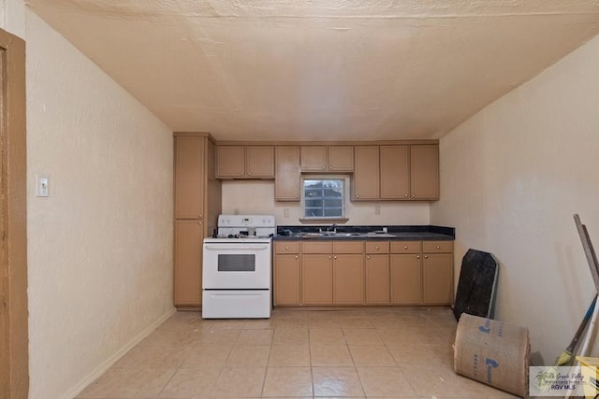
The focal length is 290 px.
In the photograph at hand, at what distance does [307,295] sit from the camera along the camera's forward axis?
3543 millimetres

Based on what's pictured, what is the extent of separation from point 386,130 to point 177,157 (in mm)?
2526

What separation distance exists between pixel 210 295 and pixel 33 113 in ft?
7.74

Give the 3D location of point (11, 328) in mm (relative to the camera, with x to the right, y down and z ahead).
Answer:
(-1380, 619, 1402)

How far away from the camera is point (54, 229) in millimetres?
1704

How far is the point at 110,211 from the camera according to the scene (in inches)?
89.0

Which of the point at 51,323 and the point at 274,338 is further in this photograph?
the point at 274,338

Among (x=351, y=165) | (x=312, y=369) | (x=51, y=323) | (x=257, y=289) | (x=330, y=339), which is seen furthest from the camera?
(x=351, y=165)

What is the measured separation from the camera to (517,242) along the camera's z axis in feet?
7.73

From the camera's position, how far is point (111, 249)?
227 cm

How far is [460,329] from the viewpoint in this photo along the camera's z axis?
7.04ft

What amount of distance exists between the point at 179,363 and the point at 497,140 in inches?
129

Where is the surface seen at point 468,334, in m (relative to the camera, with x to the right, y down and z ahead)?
(1.21, 0.97, 2.10)

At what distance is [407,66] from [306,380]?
231 centimetres

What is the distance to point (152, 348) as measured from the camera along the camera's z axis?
2580mm

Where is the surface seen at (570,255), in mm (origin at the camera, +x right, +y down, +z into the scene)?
(1726, 358, 1863)

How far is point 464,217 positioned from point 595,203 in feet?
5.08

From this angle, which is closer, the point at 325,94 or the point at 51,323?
the point at 51,323

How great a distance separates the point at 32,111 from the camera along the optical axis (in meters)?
1.54

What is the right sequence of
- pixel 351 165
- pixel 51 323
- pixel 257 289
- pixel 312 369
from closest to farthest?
pixel 51 323
pixel 312 369
pixel 257 289
pixel 351 165

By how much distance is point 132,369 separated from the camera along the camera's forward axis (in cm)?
223

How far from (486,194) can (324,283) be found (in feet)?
6.48

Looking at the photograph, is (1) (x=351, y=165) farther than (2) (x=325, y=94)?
Yes
